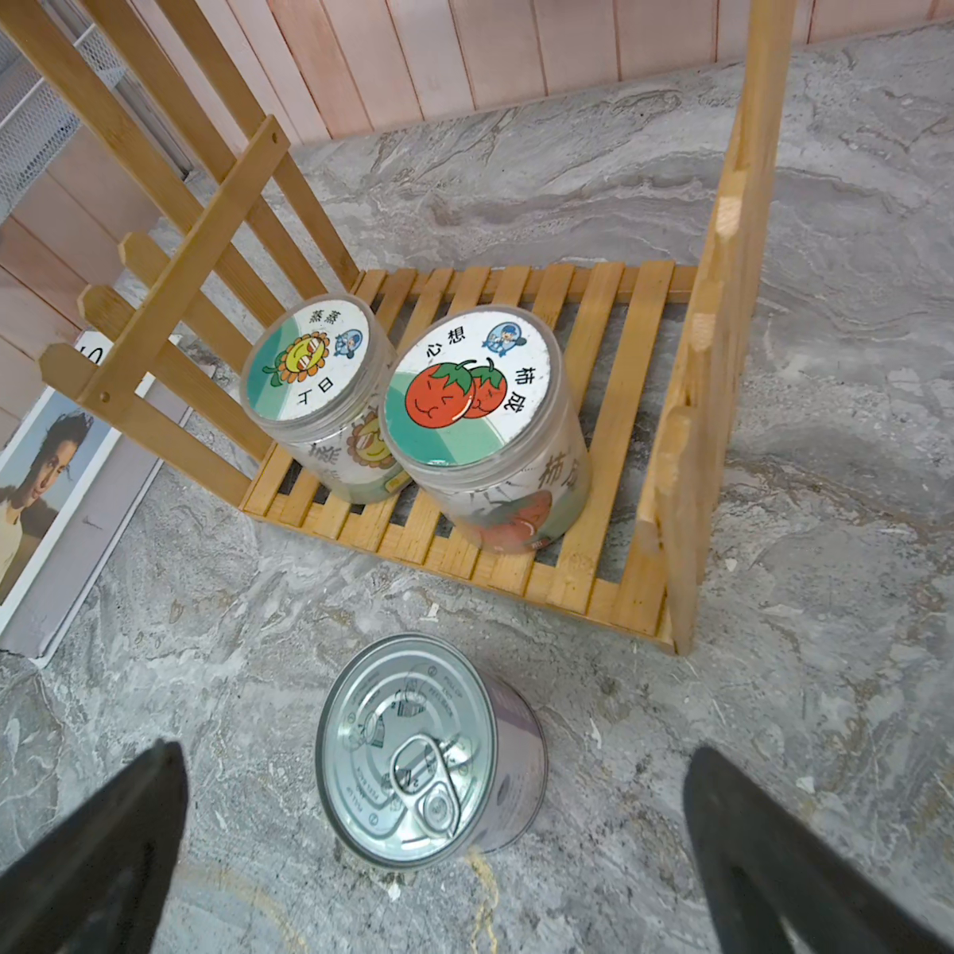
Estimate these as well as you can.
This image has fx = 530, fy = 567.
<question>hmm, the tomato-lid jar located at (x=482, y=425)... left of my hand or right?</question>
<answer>For the tomato-lid jar located at (x=482, y=425), it's right.</answer>
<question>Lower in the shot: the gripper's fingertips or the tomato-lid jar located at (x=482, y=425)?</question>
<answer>In the shot, the gripper's fingertips appear lower than the tomato-lid jar located at (x=482, y=425).</answer>
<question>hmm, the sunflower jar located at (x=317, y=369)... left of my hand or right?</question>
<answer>For the sunflower jar located at (x=317, y=369), it's left.</answer>
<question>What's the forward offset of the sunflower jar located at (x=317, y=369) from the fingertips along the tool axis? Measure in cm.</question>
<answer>Roughly 20.4 cm ahead of the tips.</answer>
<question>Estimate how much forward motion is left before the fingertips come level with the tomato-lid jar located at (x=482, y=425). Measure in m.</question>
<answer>Estimated 0.139 m.</answer>
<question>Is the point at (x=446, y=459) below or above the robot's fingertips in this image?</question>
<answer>The point at (x=446, y=459) appears above the robot's fingertips in the image.</answer>
